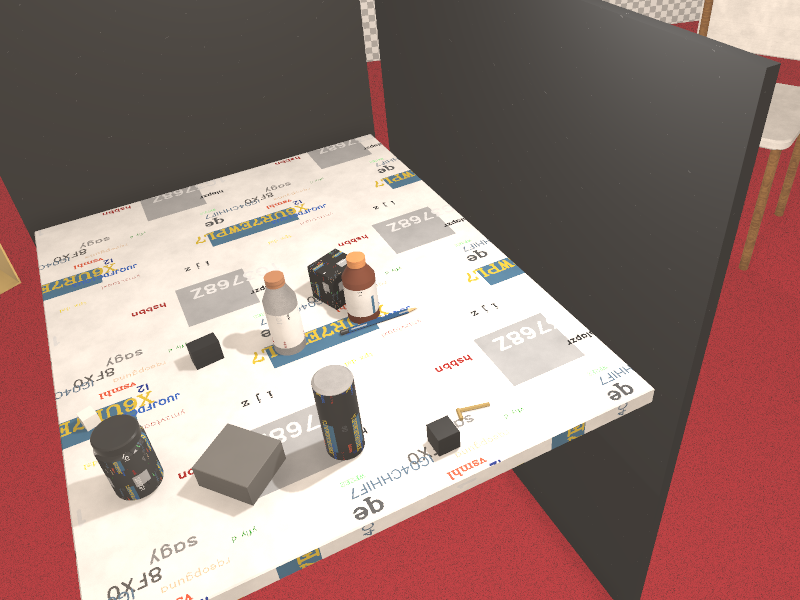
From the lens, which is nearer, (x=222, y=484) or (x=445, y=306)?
(x=222, y=484)

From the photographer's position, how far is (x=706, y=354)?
1.999 m

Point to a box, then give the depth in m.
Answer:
(328, 278), 1.143 m

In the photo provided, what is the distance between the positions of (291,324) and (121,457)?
0.316m

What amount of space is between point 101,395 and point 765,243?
7.145 ft

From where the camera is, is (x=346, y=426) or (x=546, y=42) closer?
(x=346, y=426)

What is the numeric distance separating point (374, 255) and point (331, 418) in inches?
18.97

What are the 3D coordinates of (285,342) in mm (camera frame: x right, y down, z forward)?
(-178, 66, 1085)

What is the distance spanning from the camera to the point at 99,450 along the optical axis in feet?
2.778

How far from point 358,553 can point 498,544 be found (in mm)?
321

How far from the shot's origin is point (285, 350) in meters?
1.096

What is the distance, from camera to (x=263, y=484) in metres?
0.900

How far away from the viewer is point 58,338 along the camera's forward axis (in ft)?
3.884

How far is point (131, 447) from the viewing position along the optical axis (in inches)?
33.82

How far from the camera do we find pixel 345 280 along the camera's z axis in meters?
1.103

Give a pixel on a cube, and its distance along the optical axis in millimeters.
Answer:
(443, 435), 910 millimeters

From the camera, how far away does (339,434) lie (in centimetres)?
89.4

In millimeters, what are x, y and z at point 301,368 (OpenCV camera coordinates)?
(-152, 106, 1077)
